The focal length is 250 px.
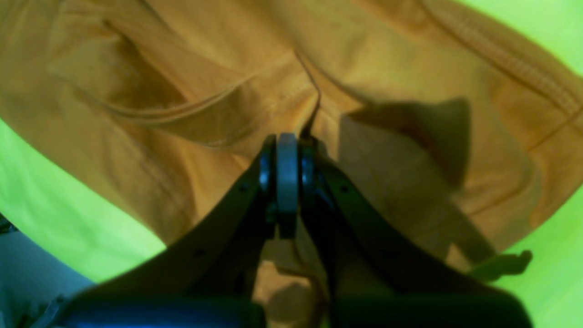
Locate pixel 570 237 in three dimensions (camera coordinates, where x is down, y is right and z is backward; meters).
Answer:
(0.038, 0.144, -0.126)

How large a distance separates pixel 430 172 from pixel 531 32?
78mm

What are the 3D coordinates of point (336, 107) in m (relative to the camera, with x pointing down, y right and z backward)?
(-0.029, 0.022, -0.127)

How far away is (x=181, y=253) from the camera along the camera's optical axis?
0.187 feet

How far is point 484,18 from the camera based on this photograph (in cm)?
11.5

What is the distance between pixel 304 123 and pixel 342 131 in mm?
20

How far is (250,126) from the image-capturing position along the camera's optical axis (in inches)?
5.33

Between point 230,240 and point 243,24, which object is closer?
point 230,240

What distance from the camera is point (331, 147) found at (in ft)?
0.42

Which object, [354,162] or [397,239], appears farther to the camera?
[354,162]

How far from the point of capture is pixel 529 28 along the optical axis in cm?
11.2

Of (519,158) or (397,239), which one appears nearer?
(397,239)

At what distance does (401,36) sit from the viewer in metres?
0.12

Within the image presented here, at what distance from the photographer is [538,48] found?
11.2 centimetres

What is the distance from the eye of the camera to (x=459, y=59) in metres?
0.12

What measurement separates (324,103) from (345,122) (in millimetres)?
15

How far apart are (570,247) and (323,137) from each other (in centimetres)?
14.2

